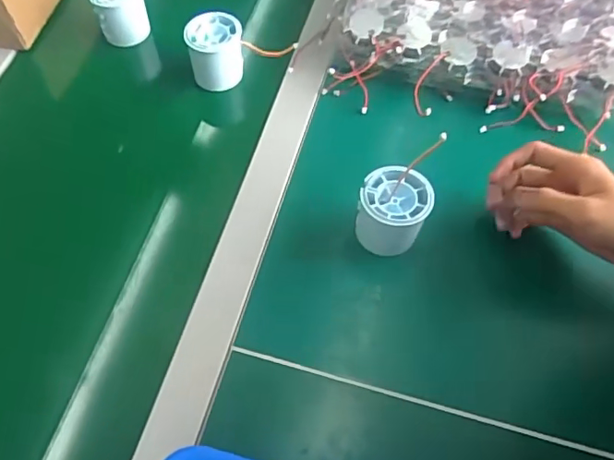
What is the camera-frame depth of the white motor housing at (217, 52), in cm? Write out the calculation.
Edges: (213, 11), (213, 93)
Actual size parallel to the image plane ≈ 8.4 cm
Size in pixels = 93 − 11 = 82 px
Focal length ≈ 520 px
Distance = focal length × actual size / size in pixels = 520 × 8.4 / 82 = 53.3 cm
